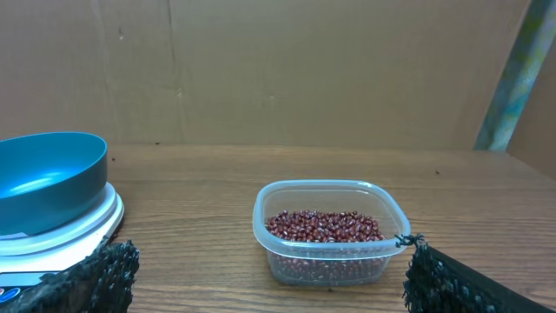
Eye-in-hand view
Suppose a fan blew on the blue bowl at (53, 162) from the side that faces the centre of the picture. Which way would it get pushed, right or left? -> left
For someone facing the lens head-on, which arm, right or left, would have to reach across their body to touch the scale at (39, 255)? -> left
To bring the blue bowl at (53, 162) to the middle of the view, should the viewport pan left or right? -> left
